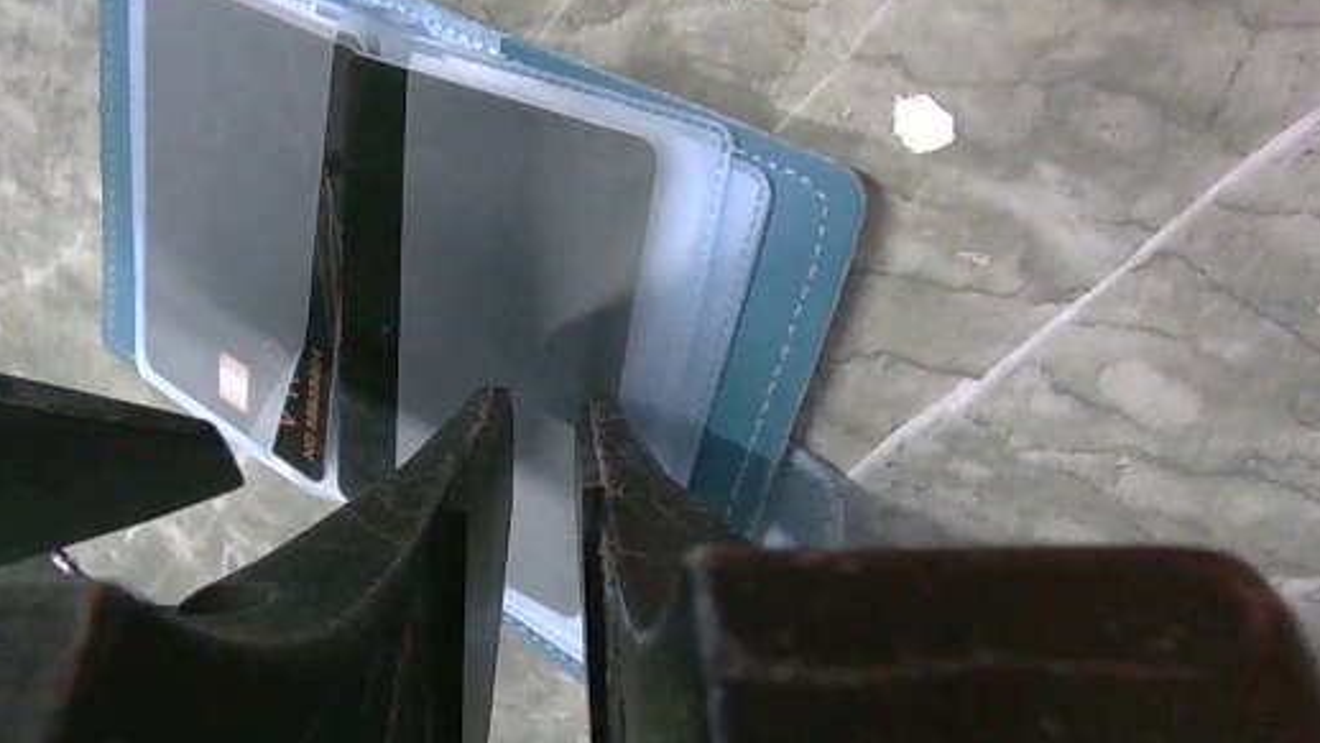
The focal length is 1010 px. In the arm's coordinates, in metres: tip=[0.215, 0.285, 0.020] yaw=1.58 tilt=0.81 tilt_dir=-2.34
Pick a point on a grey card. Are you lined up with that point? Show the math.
Grey card: pixel (527, 200)
Going straight down, the gripper lands at: (608, 375)
Offset right in the image ≈ -0.009 m
Offset up in the image ≈ 0.028 m
Image right, in the arm's axes = (cos(yaw), sin(yaw)) = (cos(1.58), sin(1.58)) = (-0.009, 1.000)
Image up, in the arm's axes = (-sin(yaw), cos(yaw)) = (-1.000, -0.009)
Move = offset right × image right + offset up × image up = -0.009 × (-0.009, 1.000) + 0.028 × (-1.000, -0.009) = (-0.028, -0.009) m
New position = tip + move = (0.215, 0.285) + (-0.028, -0.009) = (0.187, 0.276) m
Distance to move = √((-0.028)² + (-0.009)²) = 0.029 m
Lined up (within 0.02 m)? 0.029 ≥ 0.02, so no
